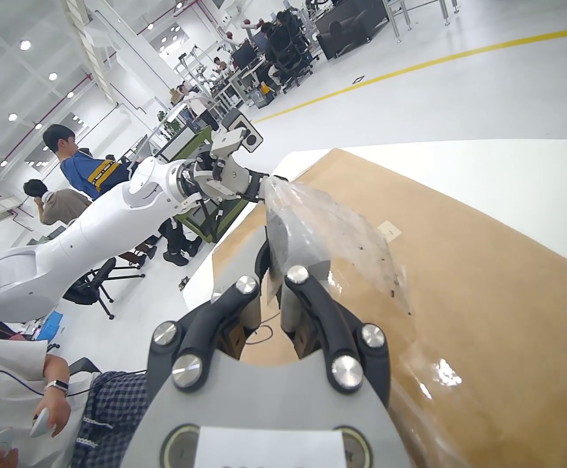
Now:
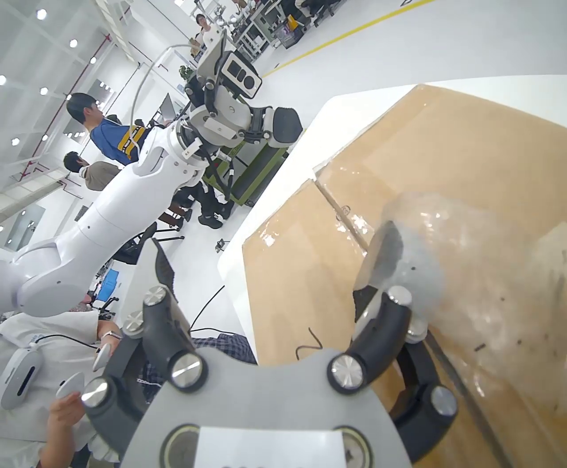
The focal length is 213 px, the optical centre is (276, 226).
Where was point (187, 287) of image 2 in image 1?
[142, 330]
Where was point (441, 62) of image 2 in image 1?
[383, 129]
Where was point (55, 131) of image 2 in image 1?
[16, 158]
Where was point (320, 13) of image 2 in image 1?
[288, 83]
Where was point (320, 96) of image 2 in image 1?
[286, 149]
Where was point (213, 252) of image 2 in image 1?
[176, 290]
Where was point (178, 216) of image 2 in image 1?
[140, 253]
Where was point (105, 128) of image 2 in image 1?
[77, 160]
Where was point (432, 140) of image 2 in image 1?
[335, 181]
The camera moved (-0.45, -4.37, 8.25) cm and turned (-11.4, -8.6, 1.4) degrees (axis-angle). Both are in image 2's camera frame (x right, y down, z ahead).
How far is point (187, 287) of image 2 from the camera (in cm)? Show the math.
Same point in image 1: (142, 330)
Lens distortion: small
Without the rotation = (142, 330) rotated by (11.4, 8.6, -1.4) degrees = (192, 278)
Disparity in y = 278 - 287 = -9 px, too small to triangulate
Depth by eye ≈ 208.4 cm
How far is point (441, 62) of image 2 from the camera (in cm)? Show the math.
Same point in image 1: (383, 129)
Lens distortion: too large to triangulate
Depth by eye ≈ 119.9 cm
